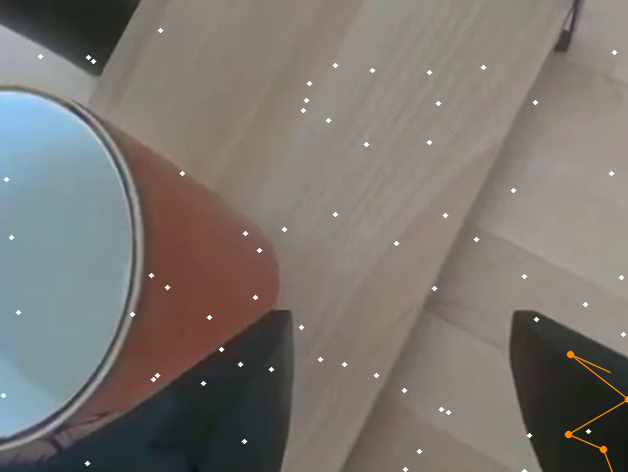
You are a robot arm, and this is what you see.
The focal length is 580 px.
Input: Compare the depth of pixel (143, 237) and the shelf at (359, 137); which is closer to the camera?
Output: pixel (143, 237)
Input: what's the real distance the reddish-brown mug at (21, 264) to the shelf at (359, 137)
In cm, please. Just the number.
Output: 15.1
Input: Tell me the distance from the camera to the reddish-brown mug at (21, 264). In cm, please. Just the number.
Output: 16.0
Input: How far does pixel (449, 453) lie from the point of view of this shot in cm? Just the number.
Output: 26.1
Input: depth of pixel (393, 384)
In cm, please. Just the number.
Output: 27.5
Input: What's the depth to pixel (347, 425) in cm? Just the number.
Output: 24.0
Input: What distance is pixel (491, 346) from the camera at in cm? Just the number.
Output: 26.4
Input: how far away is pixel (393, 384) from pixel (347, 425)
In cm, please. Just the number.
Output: 4.4
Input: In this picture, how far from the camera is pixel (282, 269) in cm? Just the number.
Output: 26.0
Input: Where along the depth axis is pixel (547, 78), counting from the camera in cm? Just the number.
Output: 28.0
